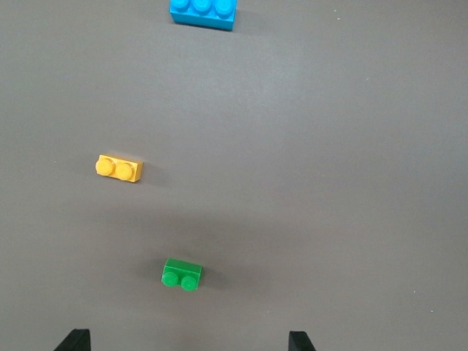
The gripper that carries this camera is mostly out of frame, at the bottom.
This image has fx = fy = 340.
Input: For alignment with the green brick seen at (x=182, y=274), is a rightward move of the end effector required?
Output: no
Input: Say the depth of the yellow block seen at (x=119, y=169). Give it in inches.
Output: 20.7 inches
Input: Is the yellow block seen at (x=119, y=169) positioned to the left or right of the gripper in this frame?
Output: left
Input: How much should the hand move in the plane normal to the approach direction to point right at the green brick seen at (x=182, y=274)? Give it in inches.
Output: 1.6 inches left / 3.1 inches down
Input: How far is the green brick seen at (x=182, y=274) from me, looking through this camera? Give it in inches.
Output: 22.2 inches
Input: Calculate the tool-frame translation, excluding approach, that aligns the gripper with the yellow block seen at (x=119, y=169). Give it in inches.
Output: 5.4 inches left / 3.8 inches up
